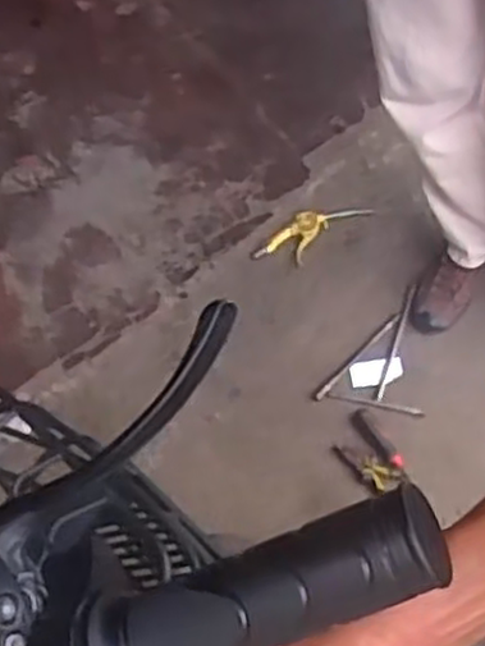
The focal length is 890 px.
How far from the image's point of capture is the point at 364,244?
1655 millimetres

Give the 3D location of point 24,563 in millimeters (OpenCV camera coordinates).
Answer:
(-79, 88, 333)

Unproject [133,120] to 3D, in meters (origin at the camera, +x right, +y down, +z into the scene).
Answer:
(-0.215, -0.410, 1.928)

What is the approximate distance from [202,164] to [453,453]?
2.600 feet

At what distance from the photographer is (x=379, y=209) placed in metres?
1.677

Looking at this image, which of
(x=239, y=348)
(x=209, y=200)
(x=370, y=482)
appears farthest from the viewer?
(x=209, y=200)

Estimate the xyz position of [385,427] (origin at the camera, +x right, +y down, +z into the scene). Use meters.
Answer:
(0.240, 0.176, 1.470)

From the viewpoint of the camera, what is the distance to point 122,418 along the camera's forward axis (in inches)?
60.84

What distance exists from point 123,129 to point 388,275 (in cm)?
65.7

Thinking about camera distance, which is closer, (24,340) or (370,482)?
(370,482)

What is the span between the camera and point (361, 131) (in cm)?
180.3

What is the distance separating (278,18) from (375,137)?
40.5 centimetres

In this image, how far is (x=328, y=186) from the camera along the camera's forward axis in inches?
67.29

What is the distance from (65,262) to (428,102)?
770 millimetres

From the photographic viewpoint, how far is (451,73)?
1.260 meters

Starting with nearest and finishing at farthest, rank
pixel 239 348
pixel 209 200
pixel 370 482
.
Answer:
pixel 370 482, pixel 239 348, pixel 209 200

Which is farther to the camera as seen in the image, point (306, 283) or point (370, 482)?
point (306, 283)

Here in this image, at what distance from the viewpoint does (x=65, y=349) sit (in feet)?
5.255

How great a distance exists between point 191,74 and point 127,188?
326 millimetres

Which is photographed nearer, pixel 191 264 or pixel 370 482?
pixel 370 482

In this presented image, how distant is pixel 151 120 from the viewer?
6.299 feet

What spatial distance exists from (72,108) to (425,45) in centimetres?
96.2

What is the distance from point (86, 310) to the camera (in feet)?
5.457
